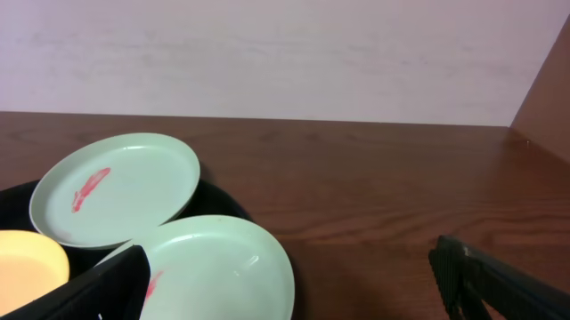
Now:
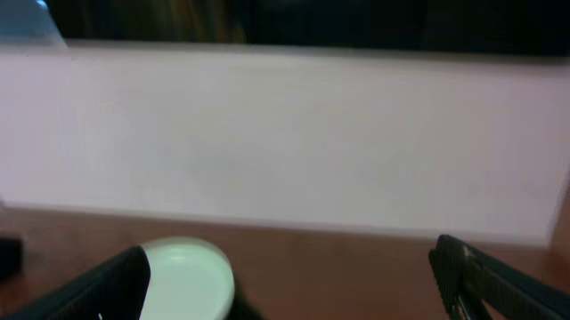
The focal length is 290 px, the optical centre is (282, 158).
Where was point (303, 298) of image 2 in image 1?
[276, 178]
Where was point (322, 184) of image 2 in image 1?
[296, 66]
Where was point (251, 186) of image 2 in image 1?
[216, 70]
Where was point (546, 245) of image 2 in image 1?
[508, 125]
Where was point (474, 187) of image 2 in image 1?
[455, 66]
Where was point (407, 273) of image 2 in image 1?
[380, 153]
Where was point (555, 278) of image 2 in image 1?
[514, 152]
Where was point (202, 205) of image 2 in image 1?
[163, 95]
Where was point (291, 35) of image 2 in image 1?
out of view
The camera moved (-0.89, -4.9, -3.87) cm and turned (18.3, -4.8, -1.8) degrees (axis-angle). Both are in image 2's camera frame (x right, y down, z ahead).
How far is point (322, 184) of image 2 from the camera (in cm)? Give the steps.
Same point in image 1: (296, 66)
Lens distortion: small
With the camera's turn undone = (296, 66) rotated by (-18.3, 4.8, 1.8) degrees = (321, 162)
Shift in y = 162 - 184 = -22 px
Pixels from centre = 162 - 158 = 4 px
Depth = (focal length * move down - pixels from centre * move ahead) / shift = (290 * (-4.9) - 4 * (-3.87)) / (-22) = (-1421 - (-15.48)) / (-22) = -1405.52 / (-22) = 63.9 cm
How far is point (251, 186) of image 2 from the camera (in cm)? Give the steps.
Same point in image 1: (216, 70)
Lens distortion: small
With the camera's turn undone = (216, 70) rotated by (-18.3, 4.8, 1.8) degrees = (245, 164)
Shift in y = 164 - 186 = -22 px
Pixels from centre = 164 - 158 = 6 px
Depth = (focal length * move down - pixels from centre * move ahead) / shift = (290 * (-4.9) - 6 * (-3.87)) / (-22) = (-1421 - (-23.22)) / (-22) = -1397.78 / (-22) = 63.5 cm
